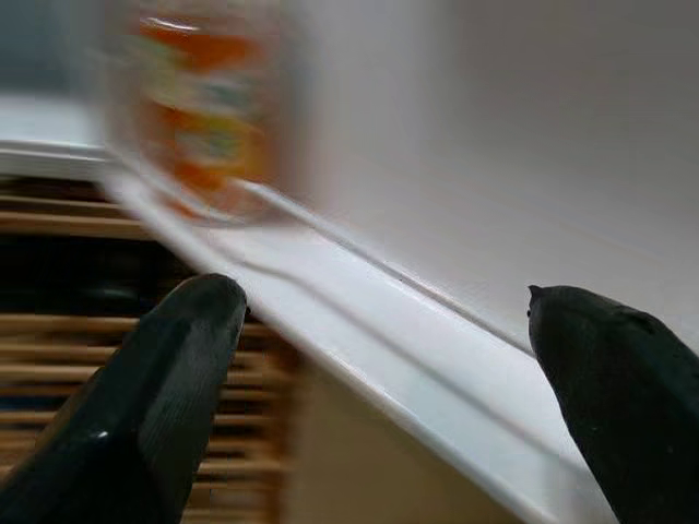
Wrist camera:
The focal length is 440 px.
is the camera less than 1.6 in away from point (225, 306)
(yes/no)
no
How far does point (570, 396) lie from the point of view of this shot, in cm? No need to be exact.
It's roughly 9 cm from the lens.
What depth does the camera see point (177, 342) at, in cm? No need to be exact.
Its depth is about 7 cm.
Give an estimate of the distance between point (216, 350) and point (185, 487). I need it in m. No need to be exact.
About 0.02 m, straight-line.
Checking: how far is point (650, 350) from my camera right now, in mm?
Maybe 68 mm.
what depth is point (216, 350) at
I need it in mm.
Depth: 84 mm.
